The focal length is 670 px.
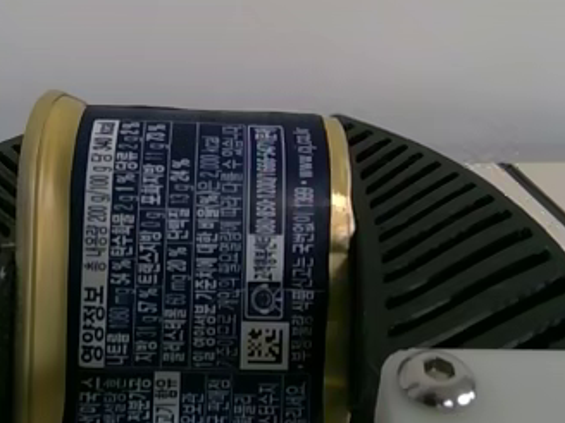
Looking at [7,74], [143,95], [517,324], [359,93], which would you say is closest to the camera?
[517,324]

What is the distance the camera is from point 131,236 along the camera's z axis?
0.317 ft

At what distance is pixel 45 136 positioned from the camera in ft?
0.319

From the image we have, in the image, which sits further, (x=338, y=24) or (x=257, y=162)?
(x=338, y=24)

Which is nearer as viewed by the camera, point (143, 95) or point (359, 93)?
point (143, 95)

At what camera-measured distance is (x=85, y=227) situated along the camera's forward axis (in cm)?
9.6

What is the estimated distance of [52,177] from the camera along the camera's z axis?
3.76 inches

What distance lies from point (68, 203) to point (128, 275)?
0.044 ft

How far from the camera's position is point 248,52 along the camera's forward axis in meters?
0.405

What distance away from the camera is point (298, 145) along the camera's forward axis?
0.340ft

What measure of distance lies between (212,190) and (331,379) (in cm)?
3.3

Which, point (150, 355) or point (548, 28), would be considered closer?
point (150, 355)

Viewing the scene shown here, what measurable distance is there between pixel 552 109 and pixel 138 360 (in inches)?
20.57

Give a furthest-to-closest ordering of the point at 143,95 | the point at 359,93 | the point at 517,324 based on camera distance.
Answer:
the point at 359,93
the point at 143,95
the point at 517,324

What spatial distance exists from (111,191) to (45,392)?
1.16 inches

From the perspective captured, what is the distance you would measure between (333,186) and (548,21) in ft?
1.406

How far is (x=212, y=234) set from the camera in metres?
0.099

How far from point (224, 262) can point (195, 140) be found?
0.019m

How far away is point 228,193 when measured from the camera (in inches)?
3.92

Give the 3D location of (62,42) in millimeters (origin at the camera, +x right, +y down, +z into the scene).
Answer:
(-119, -91, 349)

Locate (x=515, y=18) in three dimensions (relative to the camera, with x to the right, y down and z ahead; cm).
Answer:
(16.0, -13.3, 45.7)

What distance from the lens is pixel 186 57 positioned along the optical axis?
0.391 metres

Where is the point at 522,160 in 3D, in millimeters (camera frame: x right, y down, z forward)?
(207, -45, 591)
